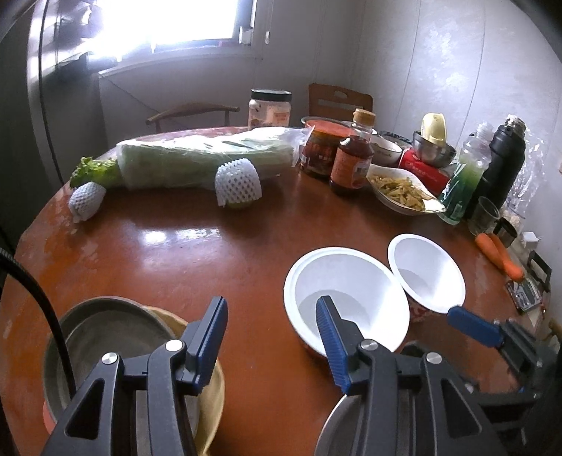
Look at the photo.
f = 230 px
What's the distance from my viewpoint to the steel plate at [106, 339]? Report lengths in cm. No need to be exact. In camera coordinates, the steel plate at [106, 339] has a depth of 12 centimeters.
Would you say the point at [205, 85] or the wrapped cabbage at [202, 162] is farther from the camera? Of the point at [205, 85] and the wrapped cabbage at [202, 162], the one sitting further away is the point at [205, 85].
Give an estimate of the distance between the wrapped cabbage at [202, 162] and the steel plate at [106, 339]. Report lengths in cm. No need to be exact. The real-world distance between the wrapped cabbage at [202, 162] and the steel plate at [106, 339] is approximately 25 centimeters.
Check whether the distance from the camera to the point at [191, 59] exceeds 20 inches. yes
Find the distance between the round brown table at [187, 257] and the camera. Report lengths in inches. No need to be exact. From where the picture was taken, the round brown table at [187, 257] is about 10 inches away.
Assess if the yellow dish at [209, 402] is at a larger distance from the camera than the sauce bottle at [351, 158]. no
